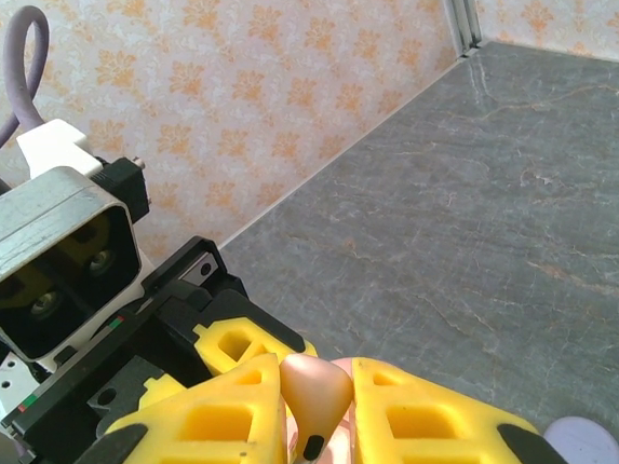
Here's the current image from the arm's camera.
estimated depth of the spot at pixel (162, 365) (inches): 6.4
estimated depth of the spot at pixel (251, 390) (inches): 3.0
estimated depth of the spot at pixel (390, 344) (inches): 17.2
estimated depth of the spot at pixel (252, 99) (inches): 26.6
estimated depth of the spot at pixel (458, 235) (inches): 19.1
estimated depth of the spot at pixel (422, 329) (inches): 16.9
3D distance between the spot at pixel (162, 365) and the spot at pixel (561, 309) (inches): 14.1
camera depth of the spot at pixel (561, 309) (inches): 14.9
